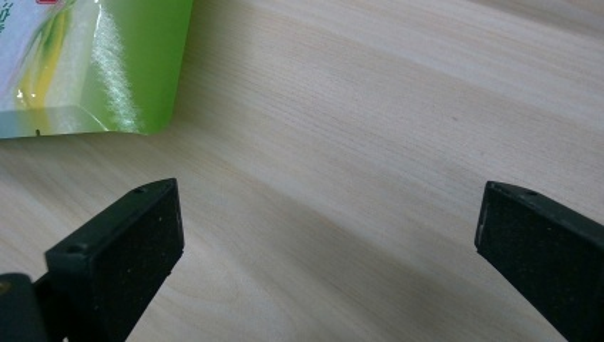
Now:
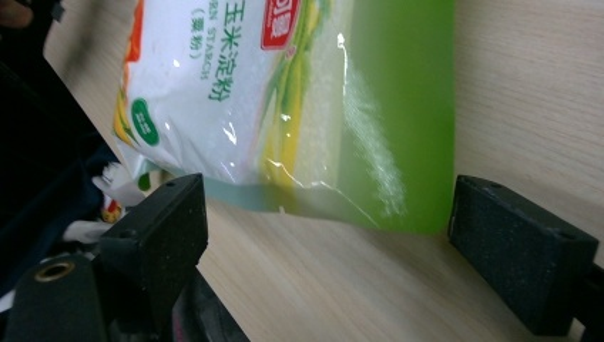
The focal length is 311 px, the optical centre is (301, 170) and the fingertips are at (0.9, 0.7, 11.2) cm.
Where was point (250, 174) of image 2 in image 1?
[5, 102]
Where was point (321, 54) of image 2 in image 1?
[81, 6]
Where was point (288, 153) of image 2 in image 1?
[43, 81]
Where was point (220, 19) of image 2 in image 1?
out of view
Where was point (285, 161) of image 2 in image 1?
[40, 88]
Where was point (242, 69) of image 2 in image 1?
[16, 18]
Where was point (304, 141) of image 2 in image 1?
[59, 72]
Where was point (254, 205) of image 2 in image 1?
[11, 132]
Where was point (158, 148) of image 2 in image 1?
out of view
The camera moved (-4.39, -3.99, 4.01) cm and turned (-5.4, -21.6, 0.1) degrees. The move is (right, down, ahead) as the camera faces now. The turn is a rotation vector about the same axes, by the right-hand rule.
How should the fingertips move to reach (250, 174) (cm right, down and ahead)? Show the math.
Same point in image 1: (5, 102)
Lens distortion: small
Corrected for the turn = (5, 102) rotated by (5.4, 21.6, -0.1) degrees = (172, 89)
Shift in y = 89 - 174 = -85 px
Pixels from centre = 89 - 170 = -81 px
Depth = (focal length * move down - pixels from centre * move ahead) / shift = (311 * (-3.99) - (-81) * 4.01) / (-85) = (-1240.89 - (-324.81)) / (-85) = -916.08 / (-85) = 10.8 cm
Right of the camera = (x - centre x) * depth / focal length = (250 - 301) * 10.8 / 311 = -1.8 cm
Down from the camera = (y - centre y) * depth / focal length = (174 - 170) * 10.8 / 311 = 0.1 cm
From the fingertips = (right, down, depth) - fingertips = (-1.8, 0.1, 10.8) - (0.9, 0.7, 11.2) = (-2.7, -0.6, -0.4) cm
Would the fingertips close on that exact spot? maybe
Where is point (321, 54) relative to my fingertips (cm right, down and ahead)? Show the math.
Same point in image 1: (81, 6)
Lens distortion: small
Corrected for the turn = (81, 6) rotated by (5.4, 21.6, -0.1) degrees = (219, -2)
Shift in x = 219 - 321 = -102 px
Pixels from centre = 219 - 301 = -82 px
Depth = (focal length * move right - pixels from centre * move ahead) / shift = (311 * (-4.39) - (-82) * 4.01) / (-102) = (-1365.29 - (-328.82)) / (-102) = -1036.47 / (-102) = 10.2 cm
Right of the camera = (x - centre x) * depth / focal length = (321 - 301) * 10.2 / 311 = 0.7 cm
Down from the camera = (y - centre y) * depth / focal length = (54 - 170) * 10.2 / 311 = -3.8 cm
From the fingertips = (right, down, depth) - fingertips = (0.7, -3.8, 10.2) - (0.9, 0.7, 11.2) = (-0.2, -4.5, -1.0) cm
Would the fingertips close on that exact spot? no
